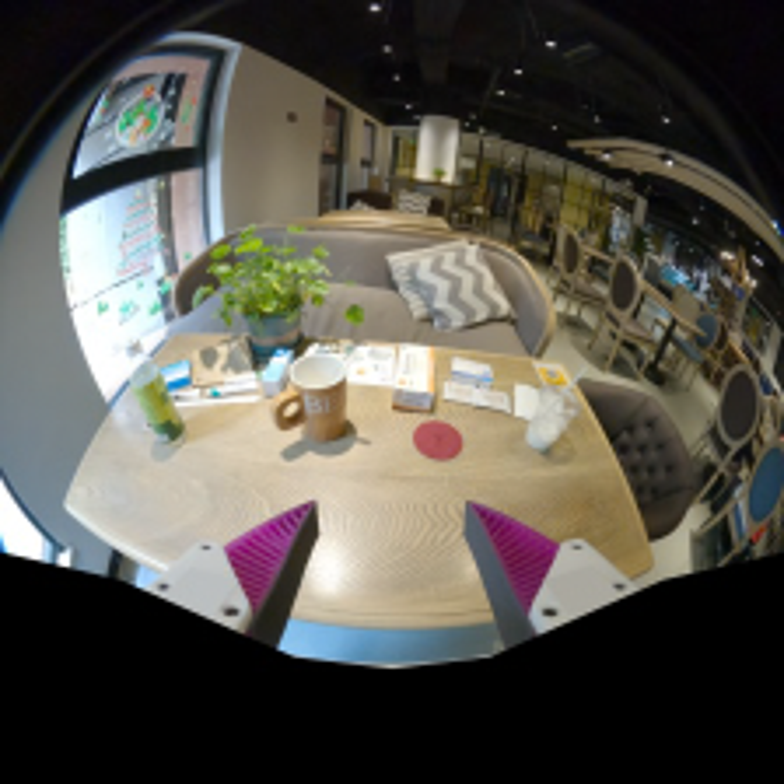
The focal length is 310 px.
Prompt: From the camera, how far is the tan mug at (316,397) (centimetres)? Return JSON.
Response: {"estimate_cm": 44.3}

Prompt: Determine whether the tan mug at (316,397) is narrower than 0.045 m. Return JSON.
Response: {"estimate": false}

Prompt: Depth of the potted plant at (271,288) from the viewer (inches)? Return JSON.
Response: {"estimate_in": 21.8}

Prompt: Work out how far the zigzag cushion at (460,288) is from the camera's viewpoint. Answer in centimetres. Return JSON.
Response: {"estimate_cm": 131.2}

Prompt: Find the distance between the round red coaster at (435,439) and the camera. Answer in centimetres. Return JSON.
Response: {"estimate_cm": 54.5}

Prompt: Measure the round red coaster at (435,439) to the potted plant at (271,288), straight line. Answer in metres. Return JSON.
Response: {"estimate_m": 0.434}

